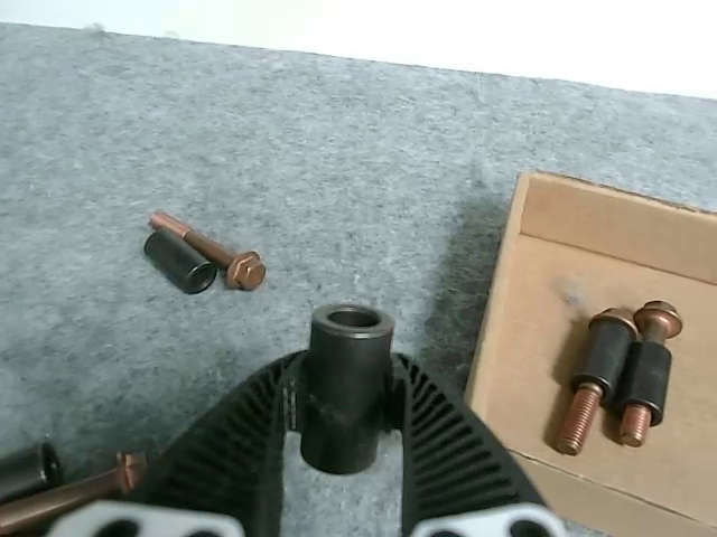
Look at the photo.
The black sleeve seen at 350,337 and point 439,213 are 19.2 cm apart.
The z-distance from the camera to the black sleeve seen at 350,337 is 11.4 cm.
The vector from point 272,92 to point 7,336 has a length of 23.9 cm.
